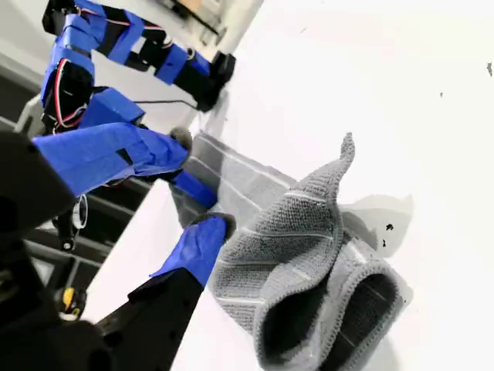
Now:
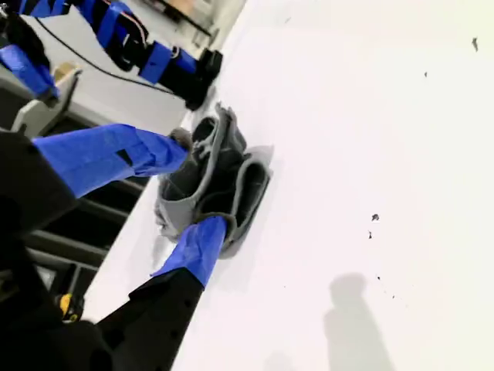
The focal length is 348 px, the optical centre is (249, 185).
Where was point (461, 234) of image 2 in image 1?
[474, 247]
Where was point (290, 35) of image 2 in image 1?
[305, 45]
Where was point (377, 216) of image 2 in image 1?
[391, 226]
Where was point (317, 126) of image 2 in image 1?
[332, 136]
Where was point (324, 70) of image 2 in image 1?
[340, 82]
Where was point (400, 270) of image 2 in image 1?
[414, 278]
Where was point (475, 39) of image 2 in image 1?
[491, 62]
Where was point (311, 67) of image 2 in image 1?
[327, 78]
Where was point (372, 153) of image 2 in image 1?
[387, 165]
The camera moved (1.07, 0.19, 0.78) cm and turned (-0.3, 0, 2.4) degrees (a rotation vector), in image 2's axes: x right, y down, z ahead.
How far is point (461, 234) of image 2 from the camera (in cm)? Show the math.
In image 1: (474, 247)
Lens distortion: small
Without the rotation = (474, 247) rotated by (0.3, 0, -2.4) degrees = (476, 236)
Disparity in x = 476 − 461 = 15 px
Pixels from centre = 476 − 249 = 227 px
Depth = (focal length × move right − pixels from centre × move ahead) / disparity = (348 × 1.07 − 227 × 0.78) / 15 = (372.36 − 177.06) / 15 = 195.3 / 15 = 13.0 cm
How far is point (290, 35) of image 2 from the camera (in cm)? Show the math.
In image 1: (305, 45)
Lens distortion: small
Without the rotation = (305, 45) rotated by (0.3, 0, -2.4) degrees = (299, 41)
Disparity in x = 299 − 290 = 9 px, too small to triangulate
Depth by eye ≈ 34.4 cm
